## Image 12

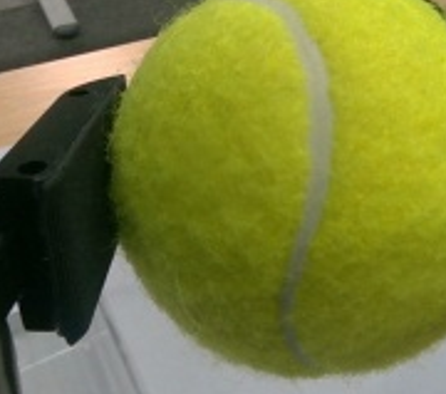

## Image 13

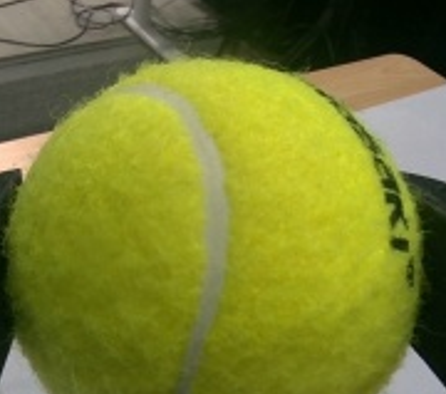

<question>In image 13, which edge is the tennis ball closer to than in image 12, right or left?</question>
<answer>Left.</answer>
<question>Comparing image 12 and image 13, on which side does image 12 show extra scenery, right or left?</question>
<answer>Left.</answer>
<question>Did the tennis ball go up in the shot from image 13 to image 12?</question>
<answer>Yes.</answer>
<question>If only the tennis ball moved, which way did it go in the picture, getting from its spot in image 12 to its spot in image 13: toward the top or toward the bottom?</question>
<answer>Toward the bottom.</answer>
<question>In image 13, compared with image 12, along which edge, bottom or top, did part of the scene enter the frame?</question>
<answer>Top.</answer>
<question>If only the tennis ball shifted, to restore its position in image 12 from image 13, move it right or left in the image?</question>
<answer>Right.</answer>
